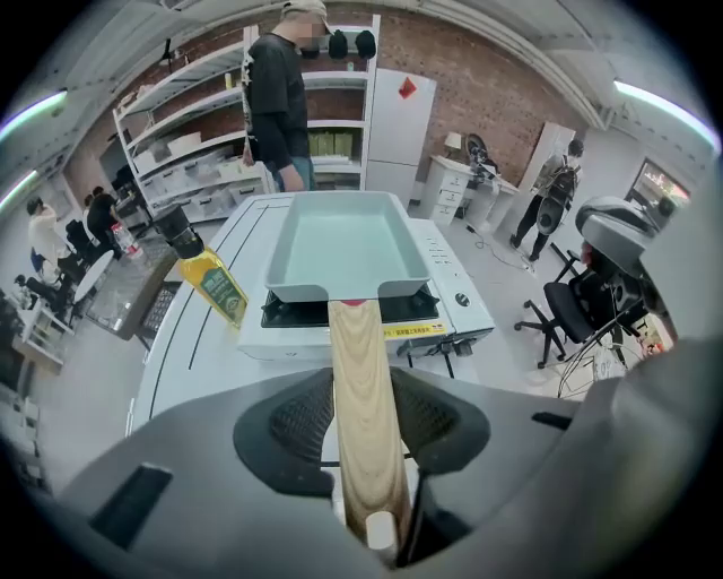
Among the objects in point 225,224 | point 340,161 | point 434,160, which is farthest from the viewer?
point 434,160

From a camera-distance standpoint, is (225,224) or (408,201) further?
(408,201)

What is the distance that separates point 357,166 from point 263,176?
3.099 ft

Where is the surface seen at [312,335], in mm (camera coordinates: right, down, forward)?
(-49, 51, 175)

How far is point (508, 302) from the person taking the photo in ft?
4.463

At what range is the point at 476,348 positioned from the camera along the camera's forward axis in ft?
3.538

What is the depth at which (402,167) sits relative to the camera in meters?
1.513

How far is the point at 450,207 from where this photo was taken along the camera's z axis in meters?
1.915

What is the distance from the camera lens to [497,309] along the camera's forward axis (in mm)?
1305

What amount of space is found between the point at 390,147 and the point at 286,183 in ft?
4.046

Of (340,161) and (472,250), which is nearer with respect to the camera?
(340,161)

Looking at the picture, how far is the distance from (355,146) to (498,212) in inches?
87.73

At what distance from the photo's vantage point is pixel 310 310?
0.629ft

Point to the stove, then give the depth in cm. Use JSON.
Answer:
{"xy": [459, 308], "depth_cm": 21.1}

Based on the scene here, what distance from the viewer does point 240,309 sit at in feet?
0.769

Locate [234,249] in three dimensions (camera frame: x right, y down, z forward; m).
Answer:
(-0.327, -0.100, 0.386)

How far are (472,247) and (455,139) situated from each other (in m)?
1.388

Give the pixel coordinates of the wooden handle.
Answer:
(365,396)

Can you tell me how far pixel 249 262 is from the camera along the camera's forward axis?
0.358m
